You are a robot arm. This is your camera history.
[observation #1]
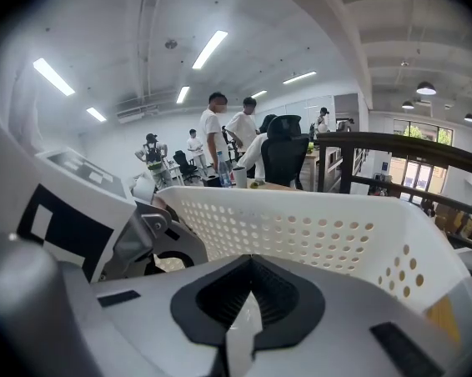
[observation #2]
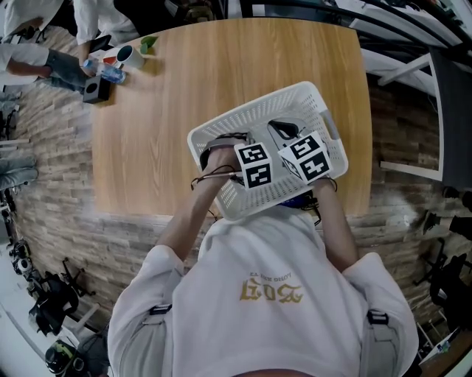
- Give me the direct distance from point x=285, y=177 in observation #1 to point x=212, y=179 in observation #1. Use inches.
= 23.2
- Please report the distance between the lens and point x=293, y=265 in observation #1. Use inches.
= 3.0
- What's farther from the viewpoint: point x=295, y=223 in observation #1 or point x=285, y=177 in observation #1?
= point x=285, y=177 in observation #1
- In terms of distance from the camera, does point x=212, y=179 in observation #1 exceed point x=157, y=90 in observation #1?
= No
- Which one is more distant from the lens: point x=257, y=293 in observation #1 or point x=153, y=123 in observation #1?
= point x=153, y=123 in observation #1
